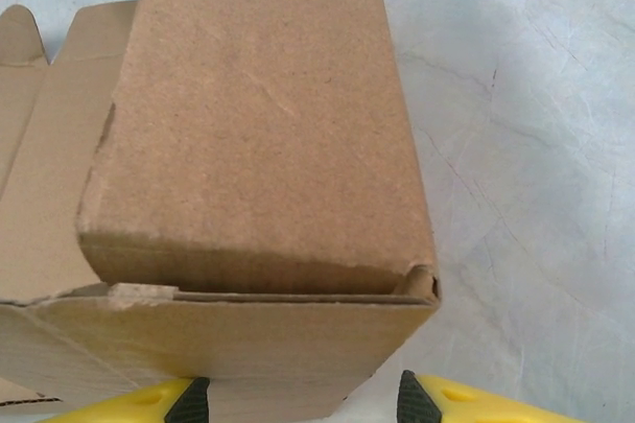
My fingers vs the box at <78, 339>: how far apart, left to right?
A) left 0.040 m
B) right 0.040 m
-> A)
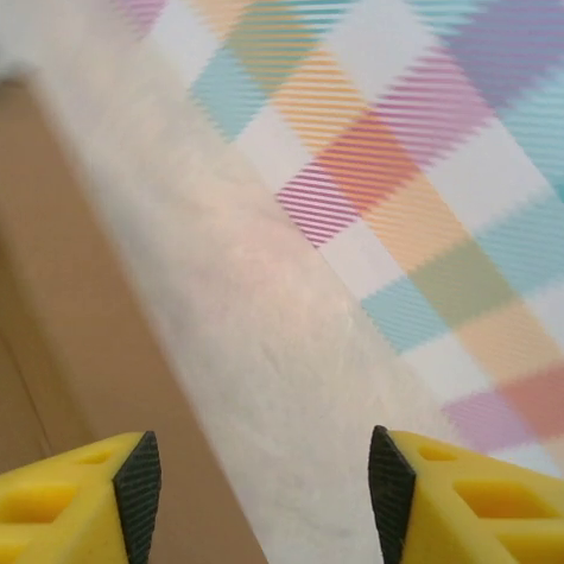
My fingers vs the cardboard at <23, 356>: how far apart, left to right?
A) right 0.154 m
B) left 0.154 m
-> B)
